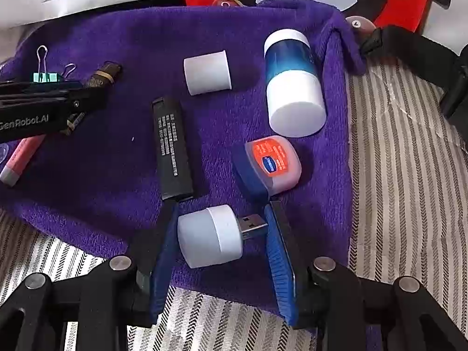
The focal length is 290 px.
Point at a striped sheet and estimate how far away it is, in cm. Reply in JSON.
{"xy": [427, 239], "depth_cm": 13.3}
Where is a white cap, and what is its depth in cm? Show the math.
Position in the image: (207, 73)
Edges: (184, 77), (229, 69)
Span in pixels = sqrt((229 - 184)^2 + (77 - 69)^2) = 46 px
Real span ≈ 3.2 cm
Distance = focal length * real span / span in pixels = 290 * 3.2 / 46 = 20.2 cm
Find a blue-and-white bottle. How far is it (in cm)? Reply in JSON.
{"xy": [294, 89], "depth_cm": 16.3}
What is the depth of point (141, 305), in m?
0.064
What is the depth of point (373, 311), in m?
0.061
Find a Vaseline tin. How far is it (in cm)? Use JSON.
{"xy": [275, 162], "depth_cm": 15.4}
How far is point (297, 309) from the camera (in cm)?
6.3
